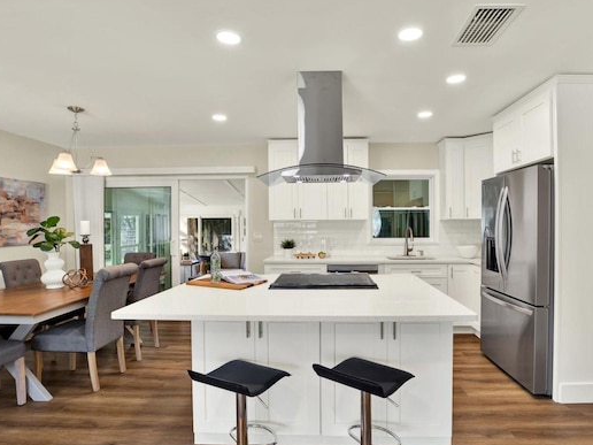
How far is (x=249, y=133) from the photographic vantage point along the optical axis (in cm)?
448

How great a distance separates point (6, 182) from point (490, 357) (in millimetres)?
5659

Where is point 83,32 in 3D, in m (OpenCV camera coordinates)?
(-1.25, -1.11, 2.22)

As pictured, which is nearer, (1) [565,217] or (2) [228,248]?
(1) [565,217]

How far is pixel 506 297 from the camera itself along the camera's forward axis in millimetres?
2970

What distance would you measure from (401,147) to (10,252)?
5.04 metres

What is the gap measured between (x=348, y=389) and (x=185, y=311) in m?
1.03

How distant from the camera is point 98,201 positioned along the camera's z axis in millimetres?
5318

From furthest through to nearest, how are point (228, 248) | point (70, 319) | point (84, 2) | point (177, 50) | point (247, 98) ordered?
point (228, 248) → point (70, 319) → point (247, 98) → point (177, 50) → point (84, 2)

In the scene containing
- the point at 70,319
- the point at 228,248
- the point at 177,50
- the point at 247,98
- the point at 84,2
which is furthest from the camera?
the point at 228,248

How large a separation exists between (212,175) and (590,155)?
4226mm

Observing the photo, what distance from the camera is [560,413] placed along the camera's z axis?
2.37 meters

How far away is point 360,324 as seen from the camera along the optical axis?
204 cm

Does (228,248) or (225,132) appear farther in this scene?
(228,248)

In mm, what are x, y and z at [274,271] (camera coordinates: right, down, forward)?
(-263, 606, 4407)

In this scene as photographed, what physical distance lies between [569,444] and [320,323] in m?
1.67

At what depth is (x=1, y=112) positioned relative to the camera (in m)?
3.76

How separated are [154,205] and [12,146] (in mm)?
1703

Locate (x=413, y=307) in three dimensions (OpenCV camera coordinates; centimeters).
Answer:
(60, 43, 179)

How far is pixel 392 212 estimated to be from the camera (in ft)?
16.2

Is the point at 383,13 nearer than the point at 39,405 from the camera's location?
Yes

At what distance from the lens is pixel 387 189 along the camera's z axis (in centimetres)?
495

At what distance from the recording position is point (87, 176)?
17.4 feet
